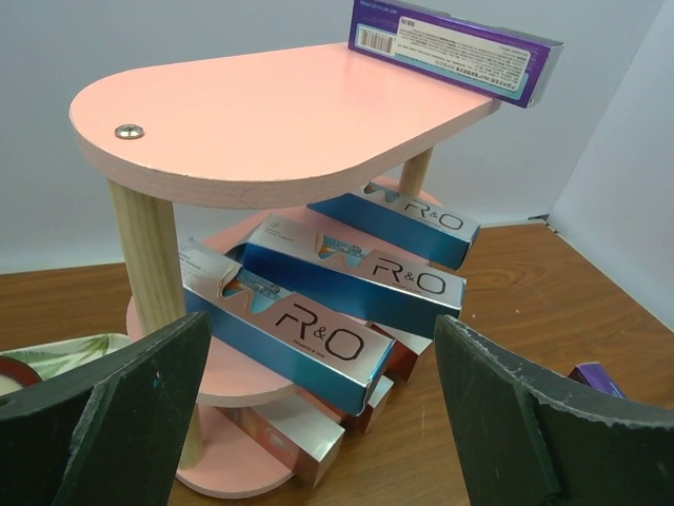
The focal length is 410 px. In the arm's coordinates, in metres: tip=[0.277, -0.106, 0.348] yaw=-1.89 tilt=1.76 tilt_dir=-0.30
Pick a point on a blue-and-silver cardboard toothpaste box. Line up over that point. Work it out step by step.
Blue-and-silver cardboard toothpaste box: pixel (419, 227)
Spot straight below the gripper: below the picture
Error right in the picture: about 0.104 m
Error up in the picture: about 0.246 m
Picture right, in the arm's axes = (cos(yaw), sin(yaw)) = (cos(-1.89), sin(-1.89)) = (-0.314, -0.949)
Picture up, in the arm's axes = (-sin(yaw), cos(yaw)) = (0.949, -0.314)
Move = error right * picture right + error up * picture up = 0.104 * (-0.314, -0.949) + 0.246 * (0.949, -0.314) = (0.201, -0.176) m
New position = tip + move = (0.277, -0.106) + (0.201, -0.176) = (0.478, -0.282) m
Distance to move = sqrt(0.201^2 + (-0.176)^2) = 0.267 m
Lined up to begin with (within 0.02 m)? 0.267 >= 0.02, so no
